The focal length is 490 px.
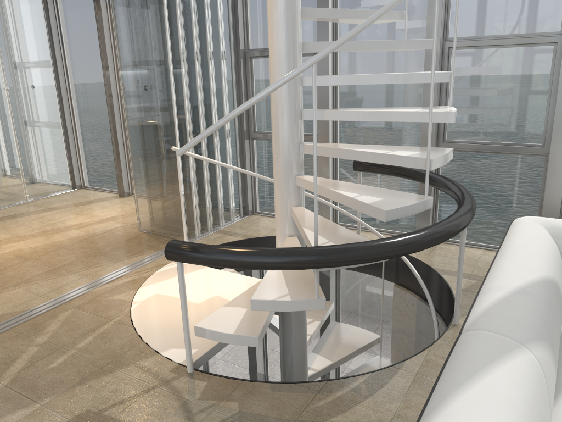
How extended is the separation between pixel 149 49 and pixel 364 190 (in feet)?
7.65

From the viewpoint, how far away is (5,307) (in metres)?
3.21

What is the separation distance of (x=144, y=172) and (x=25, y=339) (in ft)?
6.32

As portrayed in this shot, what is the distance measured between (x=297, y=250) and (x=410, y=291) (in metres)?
2.10

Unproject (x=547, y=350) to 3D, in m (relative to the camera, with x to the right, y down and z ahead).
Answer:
(0.80, 0.42, 1.45)

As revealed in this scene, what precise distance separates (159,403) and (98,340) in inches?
28.9

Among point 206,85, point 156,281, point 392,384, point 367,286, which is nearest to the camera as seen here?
point 392,384

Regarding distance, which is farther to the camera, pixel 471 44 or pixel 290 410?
pixel 471 44

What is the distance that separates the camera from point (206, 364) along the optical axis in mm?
6176

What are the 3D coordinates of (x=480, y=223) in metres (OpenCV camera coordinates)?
(1.61, 0.10, 3.92)

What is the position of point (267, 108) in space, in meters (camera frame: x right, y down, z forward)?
(-0.13, -0.98, 4.67)

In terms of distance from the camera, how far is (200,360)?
8.48 feet

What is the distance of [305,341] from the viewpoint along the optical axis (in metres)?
3.45

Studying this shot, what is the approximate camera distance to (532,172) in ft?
11.9

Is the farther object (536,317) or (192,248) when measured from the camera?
(192,248)

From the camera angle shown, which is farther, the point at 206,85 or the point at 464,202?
the point at 206,85

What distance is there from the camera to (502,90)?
3.59m

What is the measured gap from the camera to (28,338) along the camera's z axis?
9.24 ft

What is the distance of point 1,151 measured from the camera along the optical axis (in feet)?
18.0

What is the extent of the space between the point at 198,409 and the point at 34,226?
3529mm

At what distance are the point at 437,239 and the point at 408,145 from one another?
1.90 meters

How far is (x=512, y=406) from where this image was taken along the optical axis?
1.13m

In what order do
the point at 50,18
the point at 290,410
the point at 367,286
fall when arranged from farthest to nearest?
the point at 50,18, the point at 367,286, the point at 290,410
